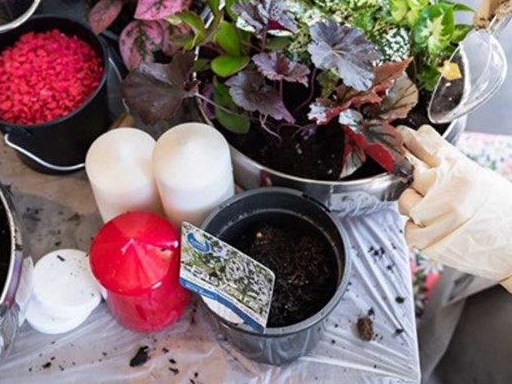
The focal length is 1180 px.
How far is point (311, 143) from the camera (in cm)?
108.4
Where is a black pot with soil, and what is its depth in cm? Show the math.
Pixel: (292, 264)
Opposite edges: (278, 188), (296, 358)
Apparent span = √((296 - 278)² + (358 - 188)²) = 171 px
True span ≈ 14.6 cm
Depth = focal length · true span / apparent span = 1180 · 14.6 / 171 = 100.7 cm
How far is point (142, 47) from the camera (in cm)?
107.6
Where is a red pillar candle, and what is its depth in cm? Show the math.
Pixel: (140, 270)
Opposite edges: (124, 213), (156, 330)
Apparent span = √((156 - 124)² + (330 - 213)²) = 121 px
True span ≈ 10.1 cm
Depth = focal length · true span / apparent span = 1180 · 10.1 / 121 = 98.5 cm
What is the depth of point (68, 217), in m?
1.099
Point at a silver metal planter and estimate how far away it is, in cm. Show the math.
Pixel: (331, 190)
Opposite edges: (237, 182), (457, 140)
Apparent span = √((457 - 237)² + (182 - 140)²) = 224 px
True span ≈ 20.0 cm
Depth = focal length · true span / apparent span = 1180 · 20.0 / 224 = 105.4 cm
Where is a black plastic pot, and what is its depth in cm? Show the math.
Pixel: (285, 214)
Opposite edges: (275, 188), (285, 362)
Apparent span = √((285 - 275)² + (362 - 188)²) = 174 px
True span ≈ 14.9 cm
Depth = focal length · true span / apparent span = 1180 · 14.9 / 174 = 101.0 cm
